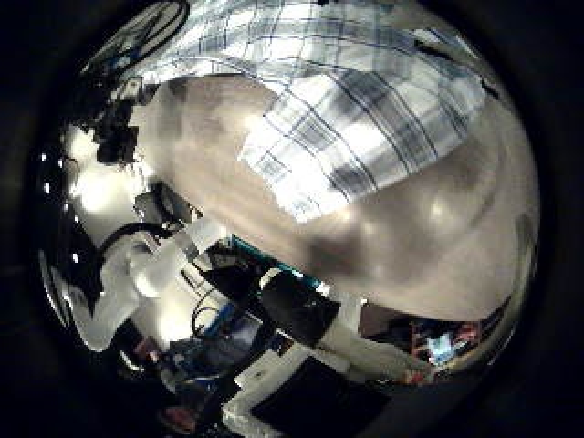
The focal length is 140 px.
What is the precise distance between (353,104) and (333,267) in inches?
7.97

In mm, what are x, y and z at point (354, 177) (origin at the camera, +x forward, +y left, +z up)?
(113, -60, 34)

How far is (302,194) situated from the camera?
0.15 meters

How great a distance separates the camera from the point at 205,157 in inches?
8.07

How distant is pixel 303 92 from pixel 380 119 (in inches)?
2.60

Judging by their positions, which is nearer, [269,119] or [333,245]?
[269,119]

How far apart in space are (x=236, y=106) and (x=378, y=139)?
0.16m

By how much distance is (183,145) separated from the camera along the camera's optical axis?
0.22m

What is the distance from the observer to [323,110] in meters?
0.09

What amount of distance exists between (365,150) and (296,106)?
7.0cm

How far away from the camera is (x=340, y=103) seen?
0.09 m

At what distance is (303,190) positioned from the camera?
143 millimetres

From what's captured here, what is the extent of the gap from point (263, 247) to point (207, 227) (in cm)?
23.9

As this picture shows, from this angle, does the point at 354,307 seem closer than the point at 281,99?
No

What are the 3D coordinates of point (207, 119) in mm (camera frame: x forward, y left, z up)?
(164, 122, 146)

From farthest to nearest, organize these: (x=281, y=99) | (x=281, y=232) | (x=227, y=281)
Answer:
(x=227, y=281) → (x=281, y=232) → (x=281, y=99)

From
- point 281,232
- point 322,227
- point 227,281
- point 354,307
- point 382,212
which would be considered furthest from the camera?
point 227,281

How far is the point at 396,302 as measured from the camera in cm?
17.2

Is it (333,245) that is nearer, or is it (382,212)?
(382,212)

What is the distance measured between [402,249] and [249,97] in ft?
0.83

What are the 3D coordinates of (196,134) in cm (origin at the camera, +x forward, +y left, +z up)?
(18.8, 15.7, 14.0)

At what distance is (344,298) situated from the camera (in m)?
0.28

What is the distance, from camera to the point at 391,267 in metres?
0.15
